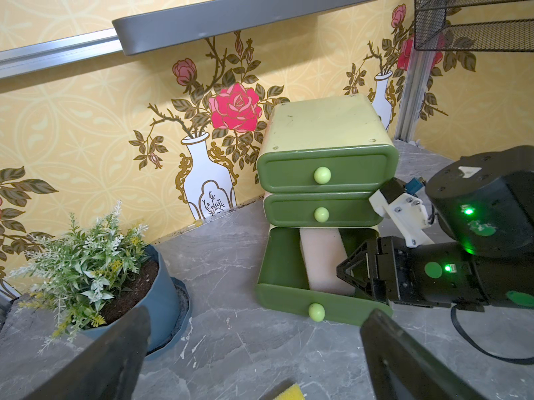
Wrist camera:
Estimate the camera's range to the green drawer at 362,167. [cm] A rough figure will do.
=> 29 cm, roughly.
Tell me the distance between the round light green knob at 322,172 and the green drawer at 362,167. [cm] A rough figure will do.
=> Around 5 cm.
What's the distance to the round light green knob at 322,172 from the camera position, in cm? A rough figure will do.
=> Depth: 30 cm.
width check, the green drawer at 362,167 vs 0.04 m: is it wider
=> Yes.
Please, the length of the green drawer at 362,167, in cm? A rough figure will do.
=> Maybe 18 cm.
